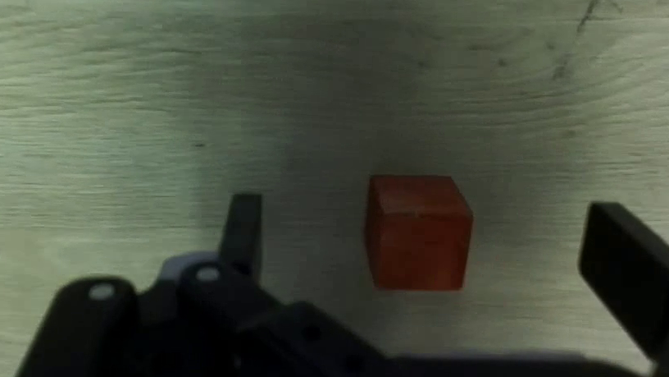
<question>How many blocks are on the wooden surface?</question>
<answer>Just one</answer>
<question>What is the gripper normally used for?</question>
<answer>Grasping and holding objects</answer>
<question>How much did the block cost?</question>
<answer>The photo can't show what the block cost.</answer>
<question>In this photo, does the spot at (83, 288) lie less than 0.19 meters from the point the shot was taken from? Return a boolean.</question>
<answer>True</answer>
